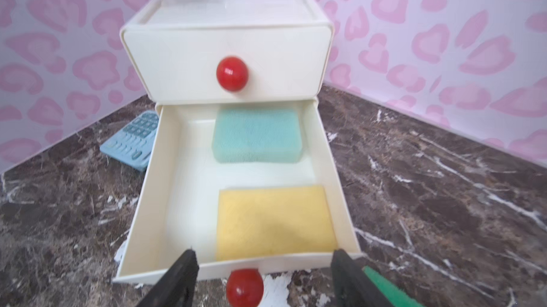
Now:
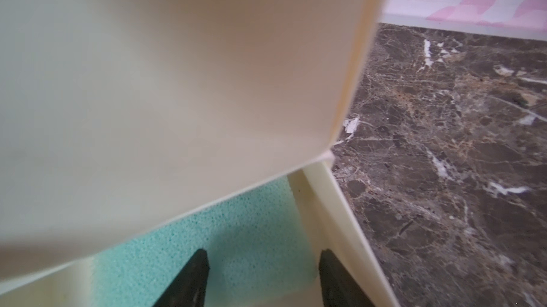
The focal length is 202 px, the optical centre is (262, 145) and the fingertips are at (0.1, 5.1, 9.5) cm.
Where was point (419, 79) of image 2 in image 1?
[372, 125]
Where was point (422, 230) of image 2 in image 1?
[357, 187]
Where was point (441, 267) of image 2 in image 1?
[363, 203]
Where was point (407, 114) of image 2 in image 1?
[362, 138]
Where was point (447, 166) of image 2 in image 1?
[376, 164]
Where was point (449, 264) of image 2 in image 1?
[367, 203]
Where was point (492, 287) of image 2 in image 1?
[385, 215]
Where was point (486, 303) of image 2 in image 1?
[381, 220]
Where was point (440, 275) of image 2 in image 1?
[362, 206]
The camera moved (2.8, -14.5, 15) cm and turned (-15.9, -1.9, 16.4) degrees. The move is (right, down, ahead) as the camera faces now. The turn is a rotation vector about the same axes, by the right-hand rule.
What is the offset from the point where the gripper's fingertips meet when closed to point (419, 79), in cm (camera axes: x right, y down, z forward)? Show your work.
Match in image 1: (372, 125)
Lens distortion: small
With the camera's turn undone = (372, 125) rotated by (15.9, 1.9, -16.4) degrees = (372, 29)
Parallax in y = 29 - 79 = -50 px
Pixels from centre = 29 - 145 = -116 px
Depth = (focal length * move down - pixels from centre * move ahead) / parallax = (202 * (-14.5) - (-116) * 15) / (-50) = (-2929 - (-1740)) / (-50) = -1189 / (-50) = 23.8 cm
Right of the camera ~ 18.7 cm
Down from the camera ~ -7.3 cm
From the fingertips = (right, down, depth) - fingertips = (18.7, -7.3, 23.8) - (0.1, 5.1, 9.5) = (18.6, -12.4, 14.3) cm
Is that point where the fingertips would close? no
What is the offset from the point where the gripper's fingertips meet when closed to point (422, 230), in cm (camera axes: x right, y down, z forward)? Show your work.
Match in image 1: (357, 187)
Lens distortion: small
With the camera's turn undone = (357, 187) rotated by (15.9, 1.9, -16.4) degrees = (365, 101)
Parallax in y = 101 - 230 = -129 px
Pixels from centre = 101 - 145 = -44 px
Depth = (focal length * move down - pixels from centre * move ahead) / parallax = (202 * (-14.5) - (-44) * 15) / (-129) = (-2929 - (-660)) / (-129) = -2269 / (-129) = 17.6 cm
Right of the camera ~ 14.0 cm
Down from the camera ~ 6.9 cm
From the fingertips = (right, down, depth) - fingertips = (14.0, 6.9, 17.6) - (0.1, 5.1, 9.5) = (13.9, 1.8, 8.1) cm
Is that point where the fingertips would close? no
